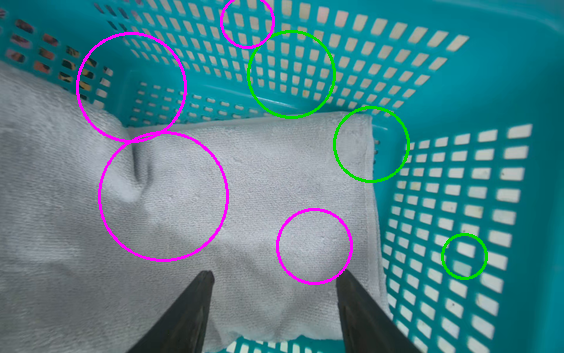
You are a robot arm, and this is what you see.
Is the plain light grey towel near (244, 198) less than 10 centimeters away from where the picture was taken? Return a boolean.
false
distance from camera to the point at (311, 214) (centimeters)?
16.8 centimeters
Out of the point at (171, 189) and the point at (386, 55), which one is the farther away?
the point at (171, 189)
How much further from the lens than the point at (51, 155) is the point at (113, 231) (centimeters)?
2.8 centimeters
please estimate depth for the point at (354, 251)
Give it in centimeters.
15.9 centimeters
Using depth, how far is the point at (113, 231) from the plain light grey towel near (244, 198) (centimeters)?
11.0 centimeters
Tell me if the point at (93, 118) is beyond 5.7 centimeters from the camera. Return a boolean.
true
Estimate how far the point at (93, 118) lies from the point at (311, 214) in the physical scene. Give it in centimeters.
17.6 centimeters
